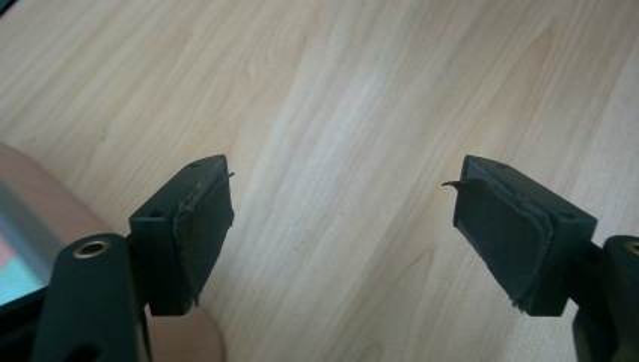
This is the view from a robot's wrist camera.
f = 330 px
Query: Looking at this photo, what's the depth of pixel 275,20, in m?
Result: 0.241 m
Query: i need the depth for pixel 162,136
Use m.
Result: 0.223 m
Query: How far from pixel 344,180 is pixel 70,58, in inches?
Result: 11.0 in
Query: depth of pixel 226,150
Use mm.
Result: 205 mm
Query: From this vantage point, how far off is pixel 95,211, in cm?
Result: 21.1 cm
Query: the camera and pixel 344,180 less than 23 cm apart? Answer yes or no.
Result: Yes
